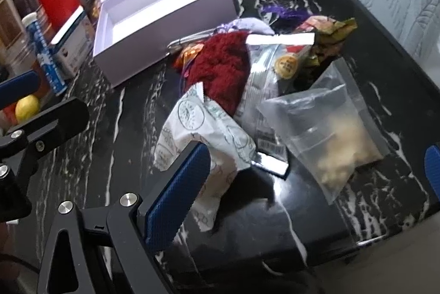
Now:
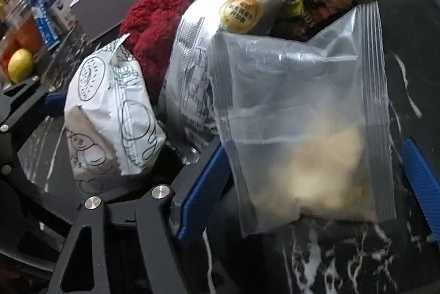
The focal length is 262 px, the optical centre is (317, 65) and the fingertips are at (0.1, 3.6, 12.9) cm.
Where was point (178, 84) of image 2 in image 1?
[253, 112]
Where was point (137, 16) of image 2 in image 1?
[204, 69]
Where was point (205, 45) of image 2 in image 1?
[272, 87]
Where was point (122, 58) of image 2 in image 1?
[204, 99]
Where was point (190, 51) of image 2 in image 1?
[261, 91]
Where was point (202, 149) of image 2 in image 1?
[271, 150]
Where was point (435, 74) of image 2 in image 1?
[397, 91]
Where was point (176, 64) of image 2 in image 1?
[251, 100]
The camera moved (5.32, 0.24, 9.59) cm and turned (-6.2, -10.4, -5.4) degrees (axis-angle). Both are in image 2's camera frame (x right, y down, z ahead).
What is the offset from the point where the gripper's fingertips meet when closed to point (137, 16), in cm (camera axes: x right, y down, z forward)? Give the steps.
Match in image 1: (204, 69)
Lens distortion: too large to triangulate
Depth: about 13.3 cm
Right of the camera: about -11.2 cm
Down from the camera: about -3.0 cm
Offset = (right, down, depth) - fingertips = (-11.2, -3.0, 13.3) - (0.1, 3.6, 12.9) = (-11.3, -6.6, 0.4) cm
Between the fingers? no
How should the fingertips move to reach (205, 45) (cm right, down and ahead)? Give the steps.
Match in image 1: (272, 87)
Lens distortion: small
Without the rotation = (272, 87) rotated by (6.2, 10.4, 5.4) degrees = (320, 56)
Shift in x = 320 - 205 = 115 px
Pixels from centre = 320 - 317 = 3 px
Depth = (focal length * move right - pixels from centre * move ahead) / shift = (262 * 5.32 - 3 * 9.59) / 115 = (1393.84 - 28.77) / 115 = 1365.07 / 115 = 11.9 cm
Right of the camera: about -5.4 cm
Down from the camera: about -1.0 cm
Offset = (right, down, depth) - fingertips = (-5.4, -1.0, 11.9) - (0.1, 3.6, 12.9) = (-5.5, -4.6, -1.0) cm
Between the fingers? no
